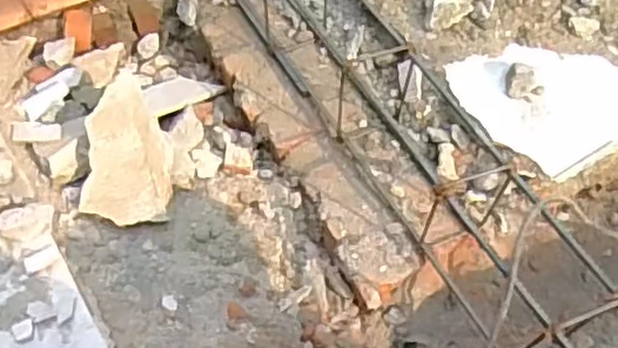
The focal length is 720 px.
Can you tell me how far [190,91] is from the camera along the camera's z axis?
114.6 cm

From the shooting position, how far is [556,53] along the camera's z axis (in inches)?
40.93

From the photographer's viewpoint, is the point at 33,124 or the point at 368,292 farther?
the point at 33,124

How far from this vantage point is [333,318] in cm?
96.3

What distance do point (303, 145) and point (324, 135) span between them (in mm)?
34

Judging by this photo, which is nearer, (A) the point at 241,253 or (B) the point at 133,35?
(A) the point at 241,253

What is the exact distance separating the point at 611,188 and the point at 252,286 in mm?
541

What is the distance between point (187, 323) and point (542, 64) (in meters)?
0.611

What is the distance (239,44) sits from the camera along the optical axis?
3.746ft

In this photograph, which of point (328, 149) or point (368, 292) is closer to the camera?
point (368, 292)

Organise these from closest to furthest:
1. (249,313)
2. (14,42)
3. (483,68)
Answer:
(249,313)
(483,68)
(14,42)

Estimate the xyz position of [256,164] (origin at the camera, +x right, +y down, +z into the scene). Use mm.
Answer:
(-78, -15, 1078)

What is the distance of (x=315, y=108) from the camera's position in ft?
3.492

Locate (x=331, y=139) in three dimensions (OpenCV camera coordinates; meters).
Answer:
(0.033, -0.050, 1.041)

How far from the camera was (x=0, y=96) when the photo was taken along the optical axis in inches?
42.23

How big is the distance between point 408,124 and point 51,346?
555 millimetres

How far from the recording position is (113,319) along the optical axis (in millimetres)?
870

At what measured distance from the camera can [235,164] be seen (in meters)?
1.072

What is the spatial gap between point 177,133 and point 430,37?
406 millimetres

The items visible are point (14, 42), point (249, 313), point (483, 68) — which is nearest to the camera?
point (249, 313)

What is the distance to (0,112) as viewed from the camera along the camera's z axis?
1055mm

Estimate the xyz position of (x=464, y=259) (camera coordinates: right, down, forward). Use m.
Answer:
(0.216, 0.118, 0.991)

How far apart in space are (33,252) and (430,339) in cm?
51.9
